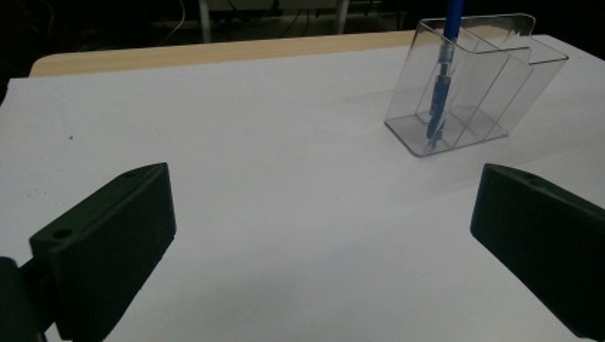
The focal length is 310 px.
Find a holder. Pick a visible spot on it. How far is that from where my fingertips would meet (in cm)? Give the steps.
Where the fingertips would meet: pixel (330, 176), depth: about 11.2 cm
Holder: pixel (467, 86), depth: about 23.6 cm
Ahead = object depth - fingertip depth = 23.6 - 11.2 = 12.4 cm
Right of the fingertips: about 11.6 cm
Down from the fingertips: about -6.7 cm
Distance = sqrt(ahead^2 + right^2 + down^2) = sqrt(12.4^2 + 11.6^2 + (-6.7)^2) = 18.3 cm
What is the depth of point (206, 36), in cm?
152.1
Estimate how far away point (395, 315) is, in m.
0.18
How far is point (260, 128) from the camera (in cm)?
29.1
